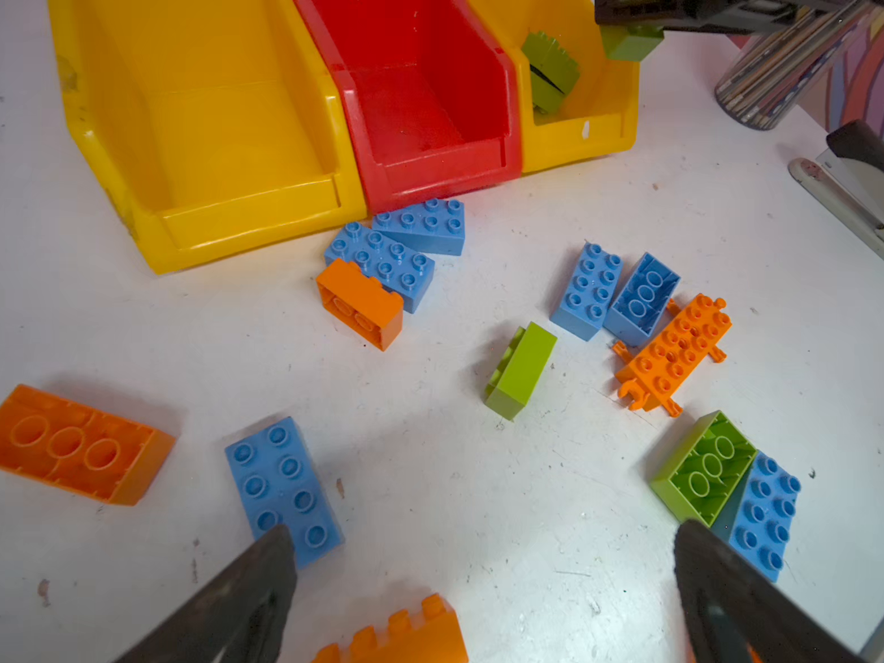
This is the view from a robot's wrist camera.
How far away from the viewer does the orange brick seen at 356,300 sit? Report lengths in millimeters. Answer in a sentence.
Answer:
The orange brick seen at 356,300 lies at roughly 216 millimetres from the camera.
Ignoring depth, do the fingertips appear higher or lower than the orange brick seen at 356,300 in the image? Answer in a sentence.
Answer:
In the image, the fingertips appear lower than the orange brick seen at 356,300.
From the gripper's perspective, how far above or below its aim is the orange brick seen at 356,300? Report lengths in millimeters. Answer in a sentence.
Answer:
From the hand camera's perspective, the orange brick seen at 356,300 is offset from the gripper centerline by 6 millimetres up.
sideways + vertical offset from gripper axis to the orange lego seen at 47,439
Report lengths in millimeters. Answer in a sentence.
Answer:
It's 194 millimetres left and 29 millimetres down in the gripper's frame.
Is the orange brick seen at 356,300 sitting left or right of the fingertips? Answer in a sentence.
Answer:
To reach the orange brick seen at 356,300, the hand has to go left.
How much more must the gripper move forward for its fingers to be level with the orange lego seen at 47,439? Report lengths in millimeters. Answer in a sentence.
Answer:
The fingertips would draw even with the orange lego seen at 47,439 after a forward move of 70 millimetres.
